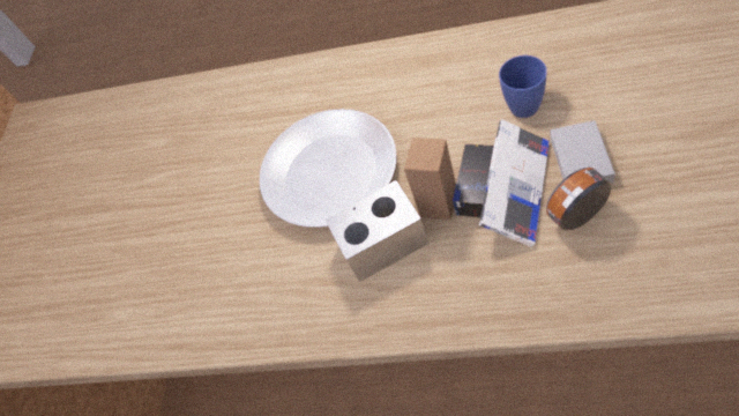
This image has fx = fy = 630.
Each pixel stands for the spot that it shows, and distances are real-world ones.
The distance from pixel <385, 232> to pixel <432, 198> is 8.5 cm.
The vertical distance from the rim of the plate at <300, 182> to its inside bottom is 2.1 cm.
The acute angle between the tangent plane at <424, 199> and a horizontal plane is 90°.
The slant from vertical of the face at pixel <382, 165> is 60°.
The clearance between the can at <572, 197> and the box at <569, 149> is 0.8 cm.
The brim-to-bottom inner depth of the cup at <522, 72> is 7.3 cm.
